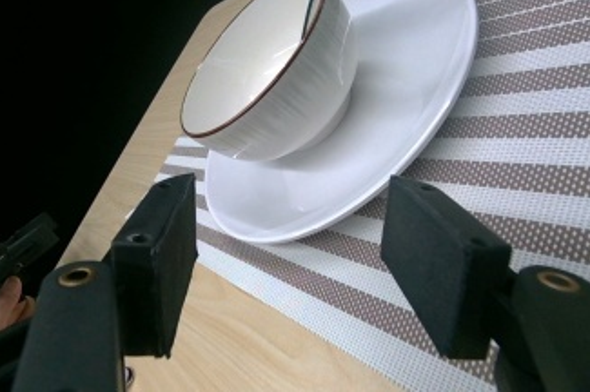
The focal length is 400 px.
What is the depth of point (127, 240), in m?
0.07
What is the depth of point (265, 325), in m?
0.20
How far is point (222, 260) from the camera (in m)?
0.26
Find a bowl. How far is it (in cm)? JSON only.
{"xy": [267, 93], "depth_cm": 18.0}
